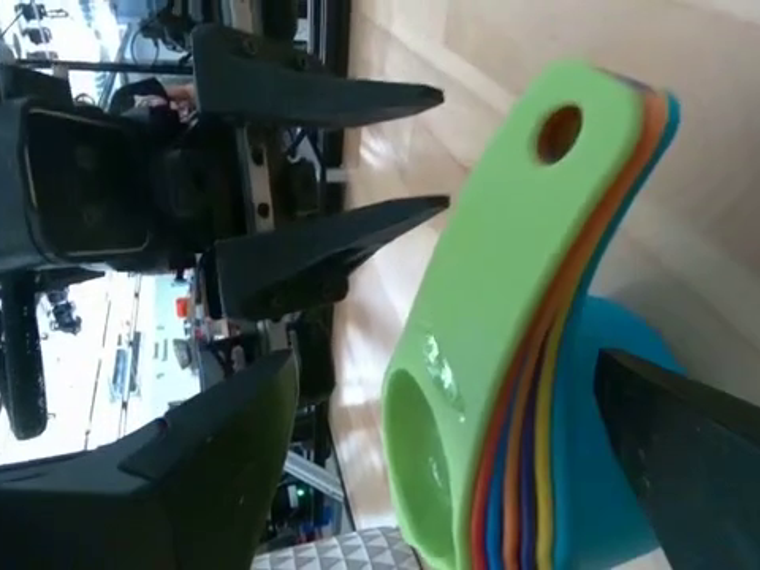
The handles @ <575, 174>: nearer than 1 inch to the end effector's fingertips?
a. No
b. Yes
a. No
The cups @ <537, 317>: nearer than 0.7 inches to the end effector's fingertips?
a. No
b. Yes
a. No
